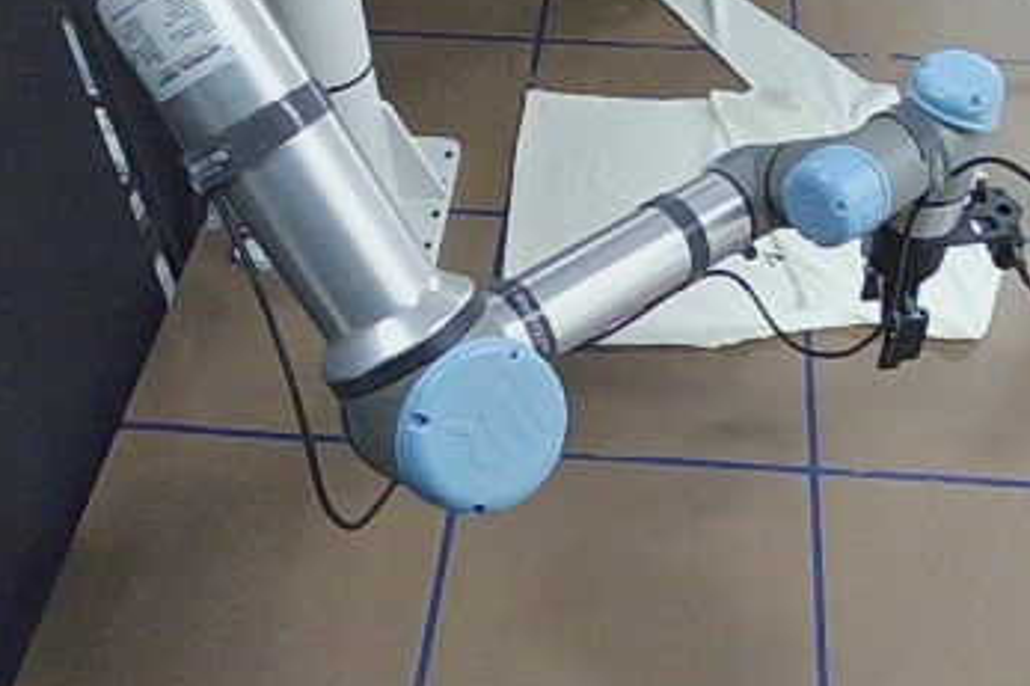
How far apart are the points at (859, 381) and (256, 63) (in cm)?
86.8
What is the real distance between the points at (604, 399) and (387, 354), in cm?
64.0
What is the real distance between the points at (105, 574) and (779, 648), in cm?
70.5
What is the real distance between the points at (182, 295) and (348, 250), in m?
0.831
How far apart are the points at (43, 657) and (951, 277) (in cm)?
114.5
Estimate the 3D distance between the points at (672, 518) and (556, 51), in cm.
88.0
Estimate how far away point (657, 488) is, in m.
1.222
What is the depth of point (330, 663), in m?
1.093
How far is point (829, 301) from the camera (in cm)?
137.0
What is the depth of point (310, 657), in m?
1.096
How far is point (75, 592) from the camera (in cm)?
113.7
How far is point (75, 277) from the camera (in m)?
1.225
